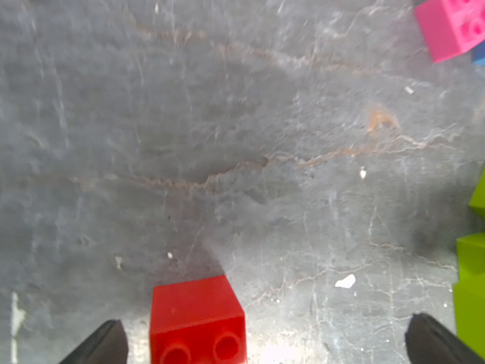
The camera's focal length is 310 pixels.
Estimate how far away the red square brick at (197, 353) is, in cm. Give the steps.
Physical size ≈ 3.1 cm
Endpoints: (150, 356), (246, 351)
Size in pixels = √((246 − 150)² + (356 − 351)²) = 96 px
Distance = focal length × physical size ÷ size in pixels = 310 × 3.1 ÷ 96 = 10.0 cm
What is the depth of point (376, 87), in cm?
16.7
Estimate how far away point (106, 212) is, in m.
0.13
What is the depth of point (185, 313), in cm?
10.9
